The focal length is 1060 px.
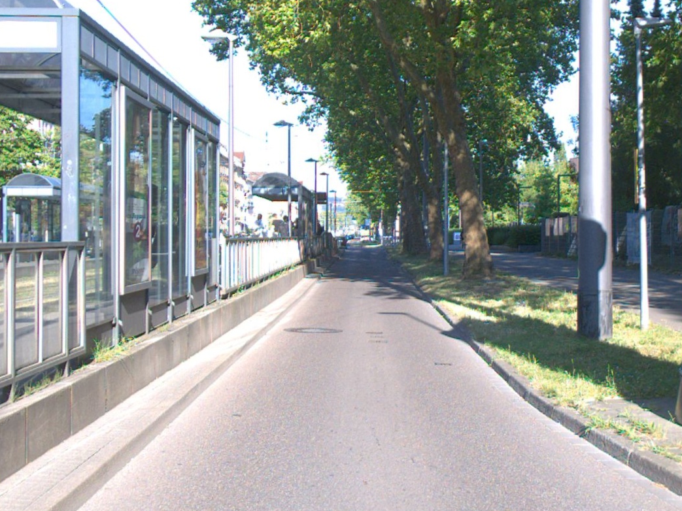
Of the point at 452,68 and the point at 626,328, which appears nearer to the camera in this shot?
the point at 626,328

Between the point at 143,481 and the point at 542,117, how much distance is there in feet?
175

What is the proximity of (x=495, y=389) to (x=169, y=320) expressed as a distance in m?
3.89

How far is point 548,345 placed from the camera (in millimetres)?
14730

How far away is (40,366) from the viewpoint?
23.6 ft

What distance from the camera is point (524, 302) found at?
22482 millimetres

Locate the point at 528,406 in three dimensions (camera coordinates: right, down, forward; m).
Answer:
(1.84, 1.41, 10.34)

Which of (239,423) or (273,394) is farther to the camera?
(273,394)

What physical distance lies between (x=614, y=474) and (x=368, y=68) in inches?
1920

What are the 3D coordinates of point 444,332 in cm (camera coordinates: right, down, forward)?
(179, 127, 1817)

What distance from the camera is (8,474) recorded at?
616 centimetres

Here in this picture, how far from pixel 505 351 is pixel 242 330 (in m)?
4.37

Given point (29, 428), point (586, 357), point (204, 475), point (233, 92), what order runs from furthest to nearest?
point (233, 92) > point (586, 357) > point (204, 475) > point (29, 428)

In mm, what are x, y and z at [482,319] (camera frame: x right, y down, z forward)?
(2587, 1126, 19266)

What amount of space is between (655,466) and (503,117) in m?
48.3

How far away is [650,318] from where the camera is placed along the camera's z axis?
1696 cm

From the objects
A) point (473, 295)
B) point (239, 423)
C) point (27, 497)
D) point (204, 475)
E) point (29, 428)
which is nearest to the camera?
point (27, 497)

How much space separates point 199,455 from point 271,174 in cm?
3216

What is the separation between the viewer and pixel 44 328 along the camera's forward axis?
727 cm

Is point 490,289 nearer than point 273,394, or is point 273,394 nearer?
point 273,394

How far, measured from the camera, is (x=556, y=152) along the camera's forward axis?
195ft

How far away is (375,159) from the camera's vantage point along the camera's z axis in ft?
256

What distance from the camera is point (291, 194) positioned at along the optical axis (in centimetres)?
4001
